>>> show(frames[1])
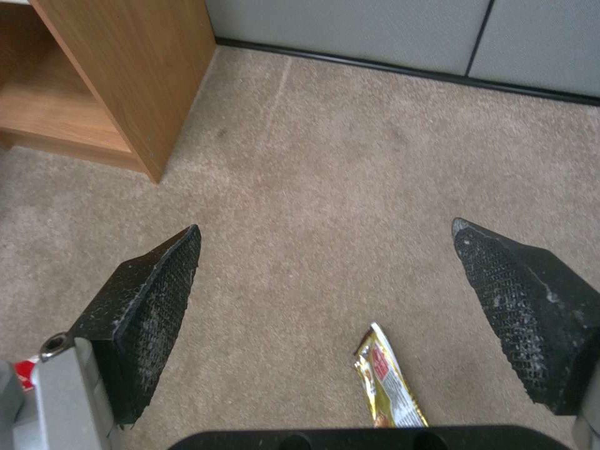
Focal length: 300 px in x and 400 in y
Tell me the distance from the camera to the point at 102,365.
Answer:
7.5 centimetres.
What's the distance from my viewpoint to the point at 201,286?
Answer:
51.1 centimetres.
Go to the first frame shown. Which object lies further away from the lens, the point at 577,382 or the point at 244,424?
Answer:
The point at 244,424.
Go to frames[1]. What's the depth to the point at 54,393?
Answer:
6.3 centimetres.
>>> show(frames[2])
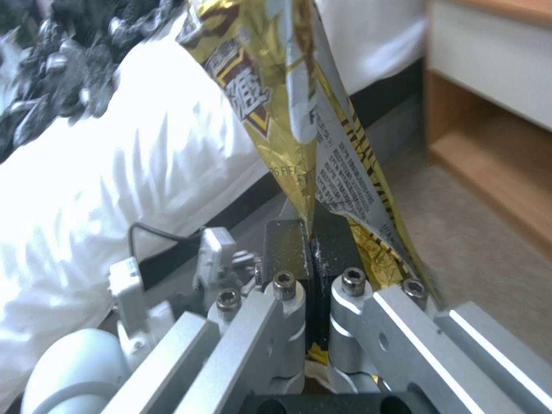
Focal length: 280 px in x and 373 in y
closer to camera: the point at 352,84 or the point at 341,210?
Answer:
The point at 341,210.
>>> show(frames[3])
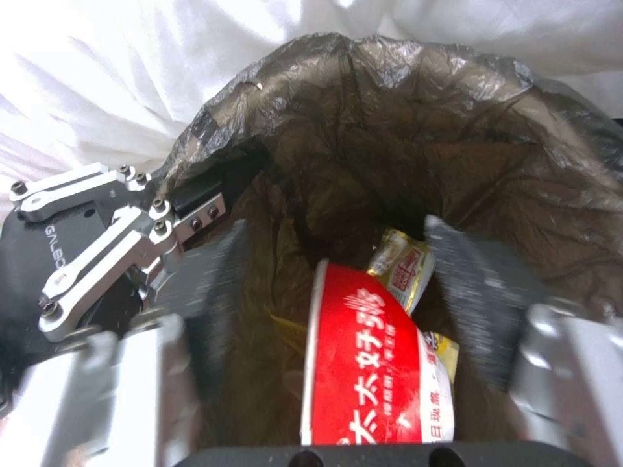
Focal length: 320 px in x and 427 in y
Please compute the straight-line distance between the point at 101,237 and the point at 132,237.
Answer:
1.3 centimetres.
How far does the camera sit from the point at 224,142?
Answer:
14.2 centimetres.
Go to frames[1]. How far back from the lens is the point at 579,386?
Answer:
7.5 centimetres.
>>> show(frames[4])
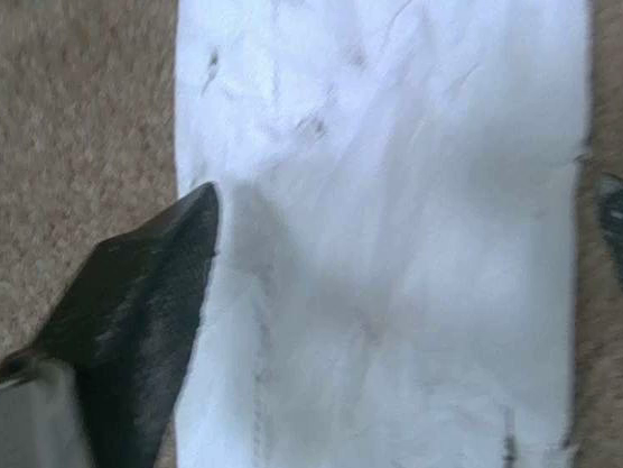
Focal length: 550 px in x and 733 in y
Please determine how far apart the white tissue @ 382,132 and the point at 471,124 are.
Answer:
2.3 centimetres.
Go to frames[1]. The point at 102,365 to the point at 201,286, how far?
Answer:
45.4 centimetres.
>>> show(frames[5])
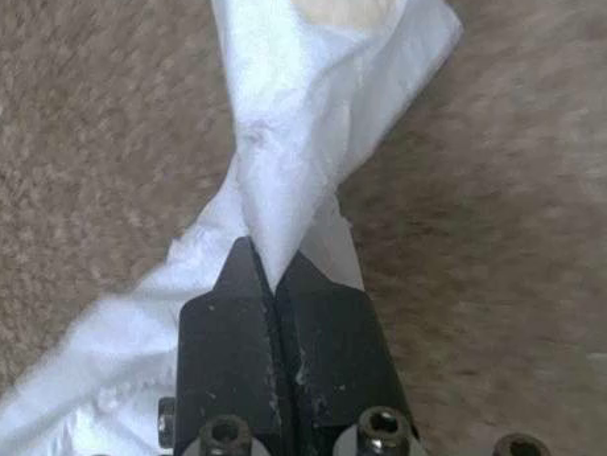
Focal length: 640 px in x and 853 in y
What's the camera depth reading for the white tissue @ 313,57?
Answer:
12.8 centimetres.
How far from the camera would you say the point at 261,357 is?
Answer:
11.0 centimetres.
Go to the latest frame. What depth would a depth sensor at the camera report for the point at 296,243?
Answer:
13.0 centimetres.
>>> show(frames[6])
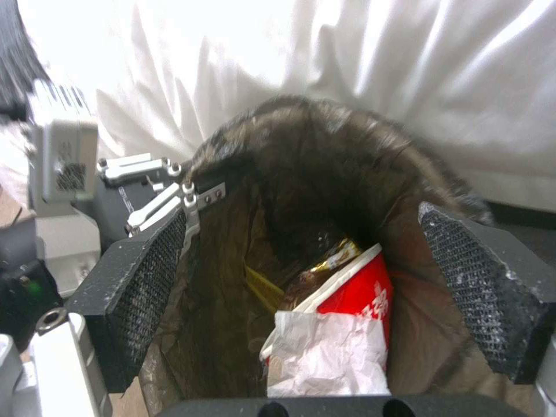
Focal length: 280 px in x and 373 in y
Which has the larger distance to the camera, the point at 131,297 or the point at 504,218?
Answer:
The point at 504,218.
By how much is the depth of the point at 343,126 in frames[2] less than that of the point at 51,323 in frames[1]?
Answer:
38.0 centimetres.
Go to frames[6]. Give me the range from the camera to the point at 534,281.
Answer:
7.5 centimetres.
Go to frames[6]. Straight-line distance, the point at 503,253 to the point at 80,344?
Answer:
11.8 centimetres.
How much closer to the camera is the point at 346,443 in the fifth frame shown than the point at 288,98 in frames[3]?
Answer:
4.6 centimetres.
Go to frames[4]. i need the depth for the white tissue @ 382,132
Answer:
14.1 centimetres.
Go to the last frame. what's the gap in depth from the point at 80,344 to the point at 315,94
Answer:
18.5 centimetres.
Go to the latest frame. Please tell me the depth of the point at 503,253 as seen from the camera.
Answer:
8.3 centimetres.
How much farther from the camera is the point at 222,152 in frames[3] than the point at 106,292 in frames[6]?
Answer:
6.9 centimetres.
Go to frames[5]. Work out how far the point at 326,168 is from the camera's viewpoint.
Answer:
13.1 centimetres.
